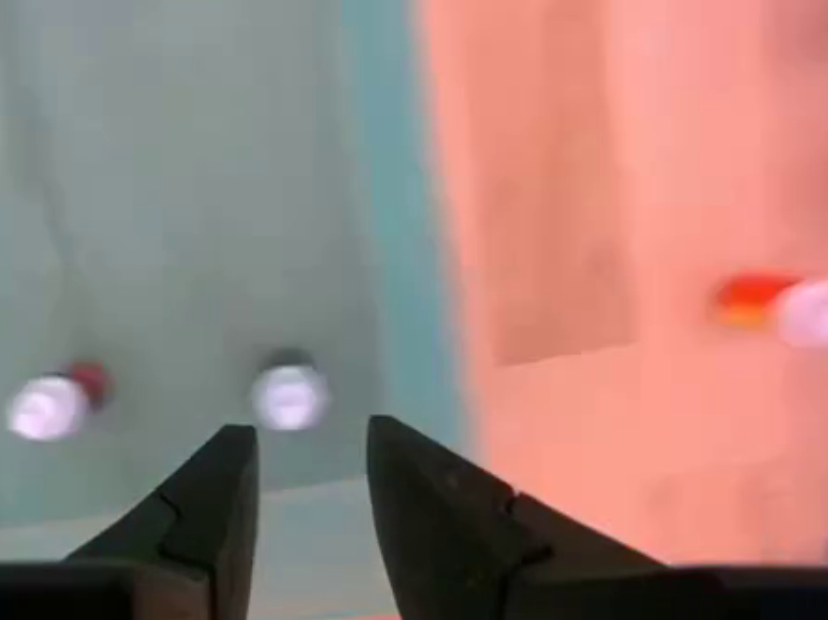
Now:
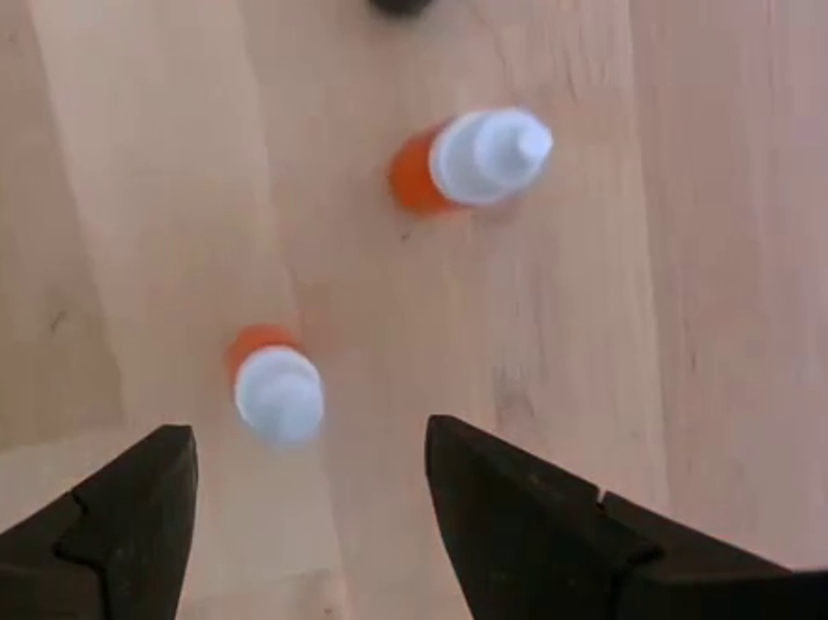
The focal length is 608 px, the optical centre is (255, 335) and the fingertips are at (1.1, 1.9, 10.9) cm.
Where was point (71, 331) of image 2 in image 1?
[608, 274]
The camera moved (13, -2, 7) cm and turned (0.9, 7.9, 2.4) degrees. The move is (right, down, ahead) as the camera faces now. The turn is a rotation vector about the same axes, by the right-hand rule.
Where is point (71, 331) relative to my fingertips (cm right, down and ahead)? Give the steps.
Same point in image 1: (608, 274)
Lens distortion: small
Corrected for the turn = (608, 274) rotated by (-0.9, -7.9, -2.4) degrees = (501, 275)
Parallax in x = 501 - 71 = 430 px
Pixels from centre = 501 - 255 = 246 px
Depth = (focal length * move right - pixels from centre * move ahead) / parallax = (608 * 13 - 246 * 7) / 430 = (7904 - 1722) / 430 = 6182 / 430 = 14.4 cm
Right of the camera = (x - centre x) * depth / focal length = (71 - 255) * 14.4 / 608 = -4.4 cm
Down from the camera = (y - centre y) * depth / focal length = (331 - 335) * 14.4 / 608 = -0.1 cm
From the fingertips = (right, down, depth) - fingertips = (-4.4, -0.1, 14.4) - (1.1, 1.9, 10.9) = (-5.5, -2.0, 3.5) cm
Between the fingers? no
